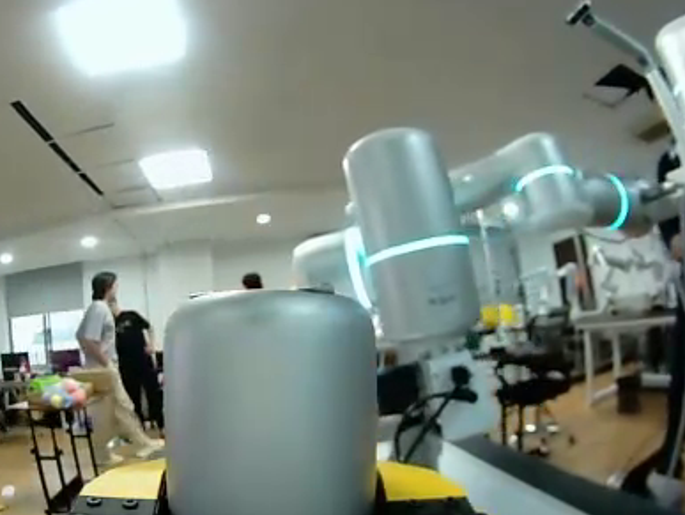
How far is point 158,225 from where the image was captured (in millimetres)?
4109

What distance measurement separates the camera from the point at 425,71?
8.022ft

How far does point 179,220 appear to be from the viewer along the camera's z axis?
4169 millimetres

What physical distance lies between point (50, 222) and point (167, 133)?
2.15m

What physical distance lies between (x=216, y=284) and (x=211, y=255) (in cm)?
39.8

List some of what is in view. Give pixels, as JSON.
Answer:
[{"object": "probe", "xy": [268, 469]}]

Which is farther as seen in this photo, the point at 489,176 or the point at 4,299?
the point at 4,299

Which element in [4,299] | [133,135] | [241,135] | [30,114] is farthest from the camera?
[4,299]

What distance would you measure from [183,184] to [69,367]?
3034 millimetres

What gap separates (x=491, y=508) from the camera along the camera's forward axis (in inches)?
13.63

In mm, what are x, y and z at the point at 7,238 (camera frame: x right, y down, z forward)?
(-3870, -380, 3118)

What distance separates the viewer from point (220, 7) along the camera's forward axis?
1.57 meters

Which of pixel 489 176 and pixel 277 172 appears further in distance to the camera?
pixel 277 172

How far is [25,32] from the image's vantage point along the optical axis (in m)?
1.11

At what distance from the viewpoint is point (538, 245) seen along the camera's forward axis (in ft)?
16.66

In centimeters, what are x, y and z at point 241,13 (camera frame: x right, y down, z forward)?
(-46.6, -133.0, 165.1)

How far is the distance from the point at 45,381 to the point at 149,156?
201.3 centimetres

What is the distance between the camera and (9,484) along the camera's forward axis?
1608mm
